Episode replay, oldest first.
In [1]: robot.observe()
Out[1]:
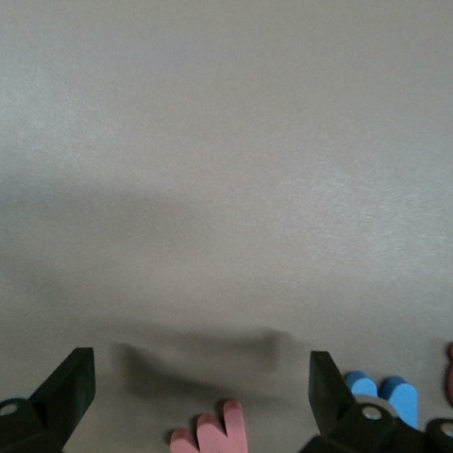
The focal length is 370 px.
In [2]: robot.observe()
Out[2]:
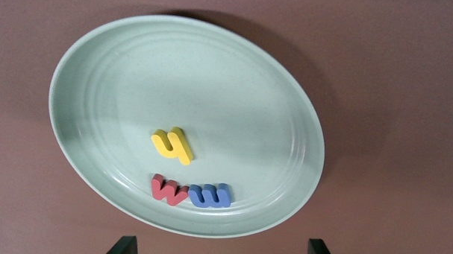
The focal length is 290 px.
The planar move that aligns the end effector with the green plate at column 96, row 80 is 3.6 in left and 4.1 in up.
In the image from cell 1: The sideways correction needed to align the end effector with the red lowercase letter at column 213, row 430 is 0.2 in right.
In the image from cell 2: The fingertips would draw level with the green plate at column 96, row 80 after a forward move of 1.9 in.
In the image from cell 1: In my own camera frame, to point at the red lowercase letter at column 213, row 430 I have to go down.
